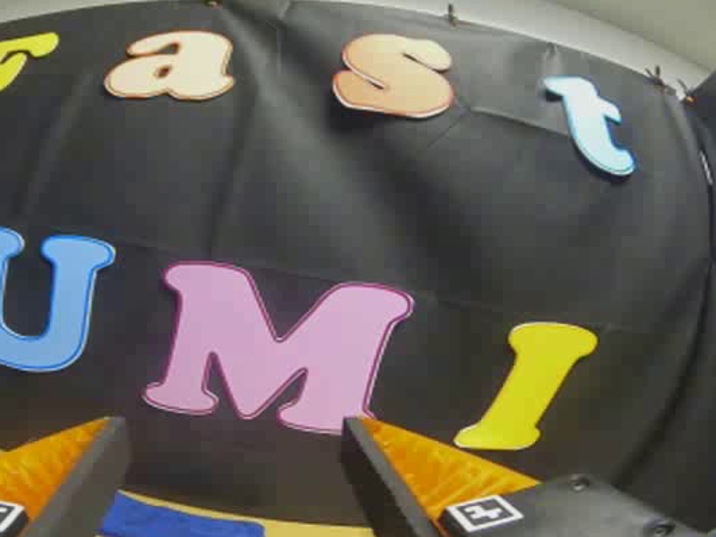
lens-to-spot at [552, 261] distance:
76.5 centimeters
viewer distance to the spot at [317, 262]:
71.8 centimeters
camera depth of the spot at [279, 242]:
72.0 centimeters
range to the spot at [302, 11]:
91.3 centimeters
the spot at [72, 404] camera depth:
59.4 centimeters
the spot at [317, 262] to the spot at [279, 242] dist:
7.6 centimeters
